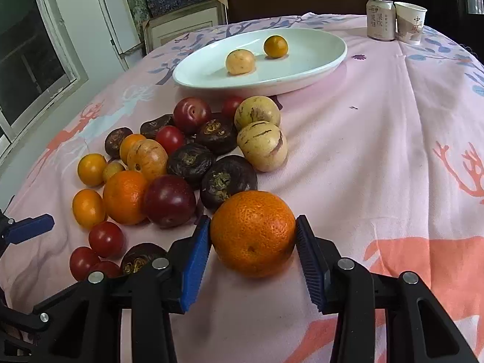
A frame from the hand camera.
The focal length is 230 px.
Question: Please check if the small orange fruit at (253, 224)'s width goes beyond 7 cm.
A) No B) Yes
Answer: A) No

Question: What depth would a depth sensor at the camera report for the can?
A) 31.5 cm B) 13.5 cm C) 20.6 cm
Answer: A) 31.5 cm

Question: From this vantage point, how far off is the tomato at (105, 237)?
A) 13.9 cm B) 7.6 cm
Answer: A) 13.9 cm

Question: closer to camera: the plate or the small orange fruit at (253, 224)?
A) the plate B) the small orange fruit
Answer: B) the small orange fruit

